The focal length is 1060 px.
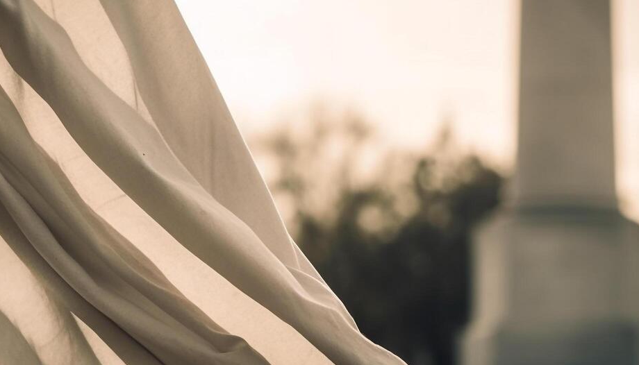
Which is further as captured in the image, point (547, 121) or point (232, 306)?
point (547, 121)

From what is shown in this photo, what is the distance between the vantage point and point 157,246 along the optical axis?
1.73 metres

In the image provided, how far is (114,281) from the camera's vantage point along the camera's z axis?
165cm

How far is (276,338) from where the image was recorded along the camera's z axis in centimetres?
170

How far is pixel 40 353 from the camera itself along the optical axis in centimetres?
168

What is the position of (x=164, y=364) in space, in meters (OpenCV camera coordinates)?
(-0.25, 0.29, 1.67)

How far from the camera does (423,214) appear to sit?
3319 centimetres

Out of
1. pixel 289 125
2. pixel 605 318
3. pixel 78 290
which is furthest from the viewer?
pixel 289 125

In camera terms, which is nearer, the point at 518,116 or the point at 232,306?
the point at 232,306

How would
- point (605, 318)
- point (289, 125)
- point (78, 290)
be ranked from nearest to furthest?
point (78, 290) < point (605, 318) < point (289, 125)

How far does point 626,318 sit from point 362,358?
33.8 ft

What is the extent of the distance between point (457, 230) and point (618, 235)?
21.4 m

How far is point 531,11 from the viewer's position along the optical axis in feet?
38.6

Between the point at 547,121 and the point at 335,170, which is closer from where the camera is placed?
the point at 547,121

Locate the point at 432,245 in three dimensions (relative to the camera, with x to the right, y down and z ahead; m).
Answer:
(3.41, 1.90, 32.21)

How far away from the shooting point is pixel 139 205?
166 cm

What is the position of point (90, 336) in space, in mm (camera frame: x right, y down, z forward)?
(-373, 252, 1719)

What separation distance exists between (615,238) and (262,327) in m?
10.3

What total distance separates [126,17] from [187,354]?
0.60m

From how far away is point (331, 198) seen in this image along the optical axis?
99.9ft

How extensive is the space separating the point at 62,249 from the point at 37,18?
39cm

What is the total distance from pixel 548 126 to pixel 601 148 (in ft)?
2.01

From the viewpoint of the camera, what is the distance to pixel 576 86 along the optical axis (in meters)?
11.6
